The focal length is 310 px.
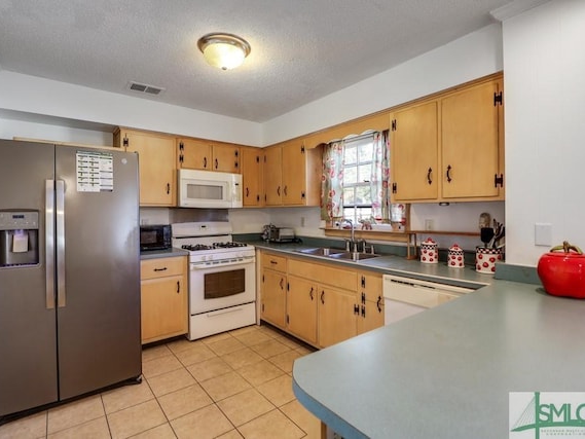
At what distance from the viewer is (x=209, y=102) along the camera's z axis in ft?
10.9

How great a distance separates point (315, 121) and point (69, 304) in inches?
106

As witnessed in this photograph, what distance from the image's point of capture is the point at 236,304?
11.2 ft

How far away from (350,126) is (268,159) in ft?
4.50

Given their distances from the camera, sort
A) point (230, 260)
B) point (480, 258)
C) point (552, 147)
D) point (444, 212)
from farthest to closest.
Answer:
point (230, 260) → point (444, 212) → point (480, 258) → point (552, 147)

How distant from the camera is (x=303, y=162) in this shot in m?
3.46

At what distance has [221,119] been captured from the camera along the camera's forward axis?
3.77 m

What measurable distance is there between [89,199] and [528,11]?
9.91 feet

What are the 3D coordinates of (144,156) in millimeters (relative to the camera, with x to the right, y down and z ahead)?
(-1532, -649, 3164)

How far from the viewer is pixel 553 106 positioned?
1.68 m

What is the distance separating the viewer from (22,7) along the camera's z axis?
179 centimetres

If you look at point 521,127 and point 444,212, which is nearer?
point 521,127

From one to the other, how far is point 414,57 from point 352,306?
2.03m

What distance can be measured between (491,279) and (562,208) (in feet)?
1.73

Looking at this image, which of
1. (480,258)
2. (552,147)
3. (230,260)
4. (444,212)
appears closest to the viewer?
(552,147)

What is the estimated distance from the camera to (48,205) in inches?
79.5

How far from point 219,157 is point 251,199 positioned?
2.16 feet

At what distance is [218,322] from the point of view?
3.29 meters

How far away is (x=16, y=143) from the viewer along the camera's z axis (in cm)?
195

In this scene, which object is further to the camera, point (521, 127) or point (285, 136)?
point (285, 136)

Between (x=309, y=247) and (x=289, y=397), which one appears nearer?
(x=289, y=397)

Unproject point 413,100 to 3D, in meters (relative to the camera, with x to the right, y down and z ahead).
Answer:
(0.94, -0.93, 2.38)

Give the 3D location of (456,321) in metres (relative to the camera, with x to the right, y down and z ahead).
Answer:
(0.62, 0.39, 1.16)
